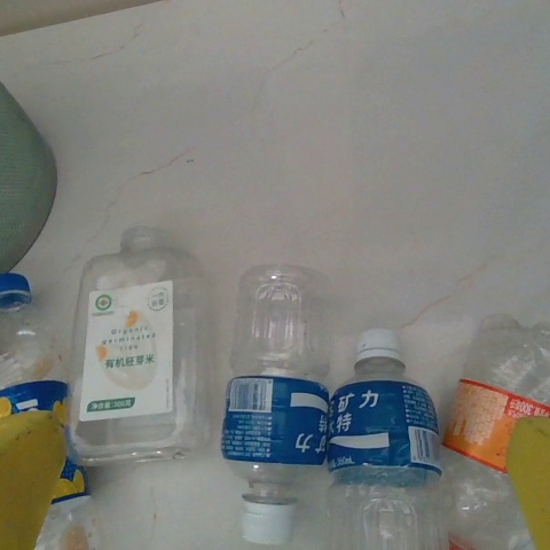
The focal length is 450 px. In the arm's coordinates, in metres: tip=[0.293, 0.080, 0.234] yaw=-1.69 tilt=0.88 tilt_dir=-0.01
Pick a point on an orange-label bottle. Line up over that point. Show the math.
Orange-label bottle: pixel (501, 413)
Spot straight below the gripper: (323, 458)
Offset right in the image: about 0.097 m
Offset up in the image: about 0.022 m
Image right, in the arm's axes = (cos(yaw), sin(yaw)) = (cos(-1.69), sin(-1.69)) = (-0.119, -0.993)
Image up, in the arm's axes = (-sin(yaw), cos(yaw)) = (0.993, -0.119)
Move = offset right * image right + offset up * image up = 0.097 * (-0.119, -0.993) + 0.022 * (0.993, -0.119) = (0.010, -0.099) m
New position = tip + move = (0.293, 0.080) + (0.010, -0.099) = (0.303, -0.019) m
Length of the move = sqrt(0.010^2 + (-0.099)^2) = 0.100 m
Lined up before the move (within 0.02 m)? 0.100 >= 0.02, so no
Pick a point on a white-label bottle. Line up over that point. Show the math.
White-label bottle: pixel (132, 355)
Spot straight below the gripper: (323, 458)
Offset right in the image: about -0.120 m
Offset up in the image: about 0.060 m
Image right, in the arm's axes = (cos(yaw), sin(yaw)) = (cos(-1.69), sin(-1.69)) = (-0.119, -0.993)
Image up, in the arm's axes = (-sin(yaw), cos(yaw)) = (0.993, -0.119)
Move = offset right * image right + offset up * image up = -0.120 * (-0.119, -0.993) + 0.060 * (0.993, -0.119) = (0.074, 0.112) m
New position = tip + move = (0.293, 0.080) + (0.074, 0.112) = (0.367, 0.192) m
Length of the move = sqrt(0.074^2 + 0.112^2) = 0.134 m
Lined up before the move (within 0.02 m)? 0.134 >= 0.02, so no
